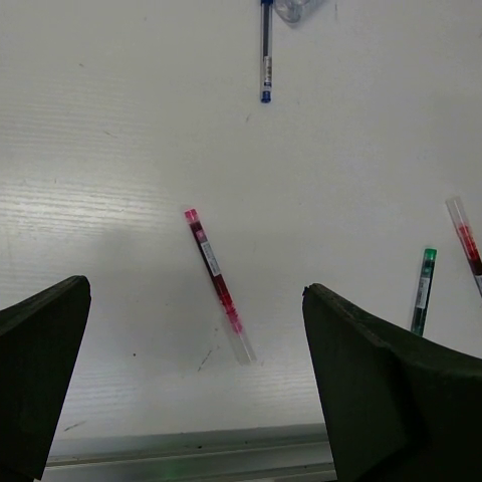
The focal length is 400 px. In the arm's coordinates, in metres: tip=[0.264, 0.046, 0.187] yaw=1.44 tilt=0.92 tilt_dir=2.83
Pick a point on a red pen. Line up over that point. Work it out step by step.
Red pen: pixel (237, 336)
Going straight down, the gripper lands at: (152, 267)
Offset right in the picture ≈ 0.073 m
Offset up in the picture ≈ -0.060 m
Picture right, in the arm's axes = (cos(yaw), sin(yaw)) = (cos(1.44), sin(1.44)) = (0.130, 0.991)
Picture up, in the arm's axes = (-sin(yaw), cos(yaw)) = (-0.991, 0.130)
Move = offset right × picture right + offset up × picture up = 0.073 × (0.130, 0.991) + (-0.060) × (-0.991, 0.130) = (0.069, 0.065) m
Target = tip + move = (0.264, 0.046) + (0.069, 0.065) = (0.333, 0.111) m
Distance to move = √(0.069² + 0.065²) = 0.095 m
Already lined up (within 0.02 m)? 0.095 ≥ 0.02, so no
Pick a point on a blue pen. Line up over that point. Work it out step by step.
Blue pen: pixel (268, 77)
Going straight down, the gripper lands at: (152, 267)
Offset right in the picture ≈ 0.096 m
Offset up in the picture ≈ 0.163 m
Picture right, in the arm's axes = (cos(yaw), sin(yaw)) = (cos(1.44), sin(1.44)) = (0.130, 0.991)
Picture up, in the arm's axes = (-sin(yaw), cos(yaw)) = (-0.991, 0.130)
Move = offset right × picture right + offset up × picture up = 0.096 × (0.130, 0.991) + 0.163 × (-0.991, 0.130) = (-0.149, 0.116) m
Target = tip + move = (0.264, 0.046) + (-0.149, 0.116) = (0.115, 0.162) m
Distance to move = √((-0.149)² + 0.116²) = 0.189 m
Already lined up (within 0.02 m)? 0.189 ≥ 0.02, so no
